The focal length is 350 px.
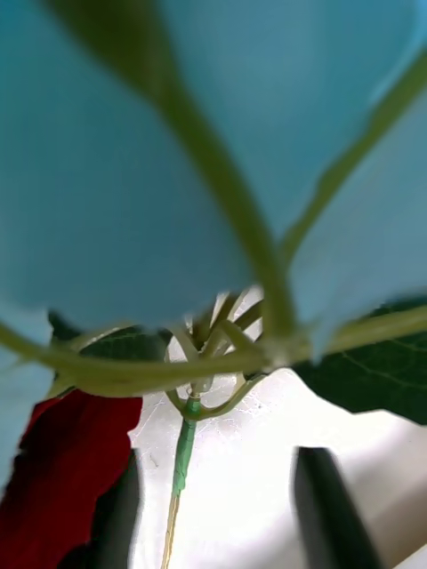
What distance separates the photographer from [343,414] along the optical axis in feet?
0.424

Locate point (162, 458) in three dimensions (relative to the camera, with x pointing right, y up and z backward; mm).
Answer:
(-18, -67, -134)

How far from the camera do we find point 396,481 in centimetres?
14.4

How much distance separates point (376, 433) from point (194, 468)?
0.072 meters

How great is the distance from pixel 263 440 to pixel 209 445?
2.1cm

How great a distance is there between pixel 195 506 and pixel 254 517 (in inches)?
1.07

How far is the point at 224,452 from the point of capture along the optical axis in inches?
5.29

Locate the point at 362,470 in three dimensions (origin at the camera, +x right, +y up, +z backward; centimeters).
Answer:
(6.3, -7.6, -14.1)

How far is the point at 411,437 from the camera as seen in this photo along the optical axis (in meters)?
0.135

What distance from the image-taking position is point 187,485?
0.141 m

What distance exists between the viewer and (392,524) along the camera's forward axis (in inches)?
6.06

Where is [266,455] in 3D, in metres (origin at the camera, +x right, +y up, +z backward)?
(0.022, -0.066, -0.136)

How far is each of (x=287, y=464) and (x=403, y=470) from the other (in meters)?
0.049

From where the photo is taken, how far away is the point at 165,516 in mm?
148

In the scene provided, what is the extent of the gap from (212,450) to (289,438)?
1.18 inches

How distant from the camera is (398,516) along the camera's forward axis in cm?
15.3

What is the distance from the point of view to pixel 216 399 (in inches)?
4.91

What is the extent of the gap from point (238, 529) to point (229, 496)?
22 millimetres
